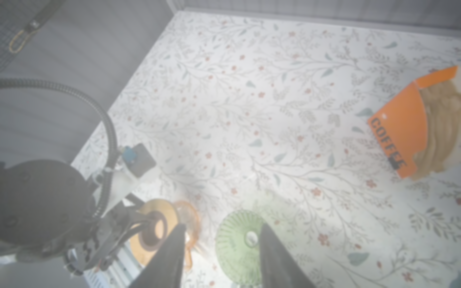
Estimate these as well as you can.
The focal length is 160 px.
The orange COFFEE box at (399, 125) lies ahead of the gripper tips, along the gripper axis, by 17.2 cm.
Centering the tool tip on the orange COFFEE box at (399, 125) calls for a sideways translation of 28.1 cm right.
